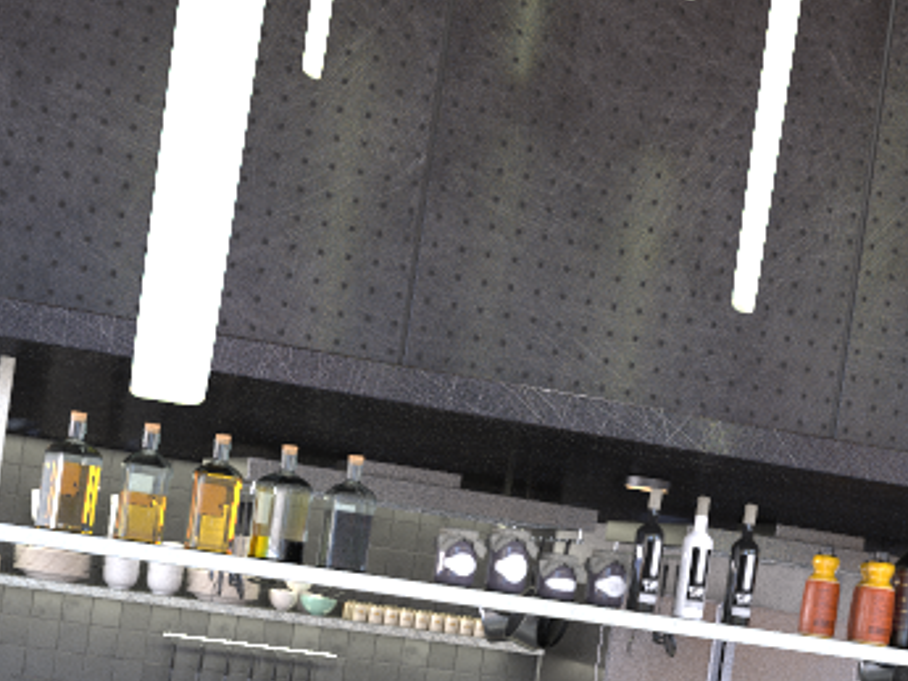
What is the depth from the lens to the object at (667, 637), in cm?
787.1
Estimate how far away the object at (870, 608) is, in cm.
608.3
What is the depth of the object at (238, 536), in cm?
750.1
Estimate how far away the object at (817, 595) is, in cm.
609.6
